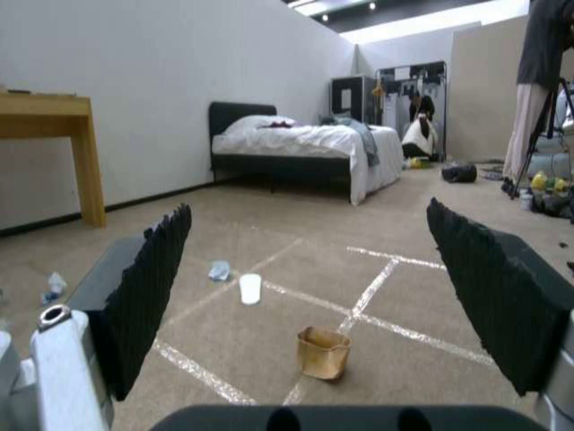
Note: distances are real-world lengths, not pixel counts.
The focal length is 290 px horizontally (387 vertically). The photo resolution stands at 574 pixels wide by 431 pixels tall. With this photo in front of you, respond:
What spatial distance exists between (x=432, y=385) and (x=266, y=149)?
109.61 inches

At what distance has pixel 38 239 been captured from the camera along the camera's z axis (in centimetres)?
217.0

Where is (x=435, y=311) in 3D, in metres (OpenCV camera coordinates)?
(0.596, 0.292, 1.189)

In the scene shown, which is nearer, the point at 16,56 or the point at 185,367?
the point at 185,367

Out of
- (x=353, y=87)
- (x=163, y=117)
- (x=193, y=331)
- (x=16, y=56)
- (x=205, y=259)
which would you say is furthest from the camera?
(x=353, y=87)

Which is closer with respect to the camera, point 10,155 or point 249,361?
point 249,361

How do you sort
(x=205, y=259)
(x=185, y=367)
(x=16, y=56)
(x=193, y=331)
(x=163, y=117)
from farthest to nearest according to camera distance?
(x=163, y=117)
(x=16, y=56)
(x=205, y=259)
(x=193, y=331)
(x=185, y=367)

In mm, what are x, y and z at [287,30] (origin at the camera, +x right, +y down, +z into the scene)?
(-25, -2451, 5144)

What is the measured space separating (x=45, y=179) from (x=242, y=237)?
180.7cm

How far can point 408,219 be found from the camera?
7.646 feet

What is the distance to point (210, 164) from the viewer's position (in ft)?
12.77

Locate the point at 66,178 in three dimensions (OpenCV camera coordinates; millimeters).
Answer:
(-1984, -249, 2577)

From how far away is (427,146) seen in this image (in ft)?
16.55

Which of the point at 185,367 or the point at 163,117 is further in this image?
the point at 163,117

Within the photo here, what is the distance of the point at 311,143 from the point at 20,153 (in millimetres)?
2509

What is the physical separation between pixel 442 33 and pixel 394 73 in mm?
1074

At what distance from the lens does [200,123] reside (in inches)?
146.53

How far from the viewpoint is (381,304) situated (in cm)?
125.0

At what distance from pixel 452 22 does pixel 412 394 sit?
6.66 metres

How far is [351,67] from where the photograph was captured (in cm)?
752.6

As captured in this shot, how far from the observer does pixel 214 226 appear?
2.35m

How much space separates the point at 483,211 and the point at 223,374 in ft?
8.06

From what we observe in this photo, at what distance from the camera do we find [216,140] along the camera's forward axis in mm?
3871
